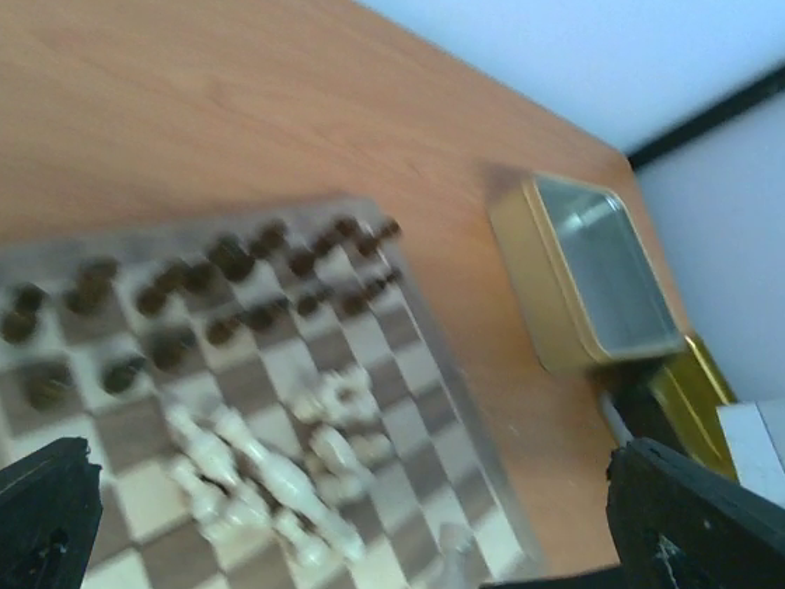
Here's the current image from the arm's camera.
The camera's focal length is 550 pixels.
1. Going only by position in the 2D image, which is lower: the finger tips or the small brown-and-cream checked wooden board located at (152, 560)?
In the 2D image, the small brown-and-cream checked wooden board located at (152, 560) appears lower than the finger tips.
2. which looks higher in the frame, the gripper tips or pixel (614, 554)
The gripper tips are higher in the frame.
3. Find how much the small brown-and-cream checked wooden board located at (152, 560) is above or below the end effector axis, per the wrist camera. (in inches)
That's 5.2 in down, gripper frame.
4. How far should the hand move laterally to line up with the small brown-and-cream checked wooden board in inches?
3.3 in to the left to line up with the small brown-and-cream checked wooden board.
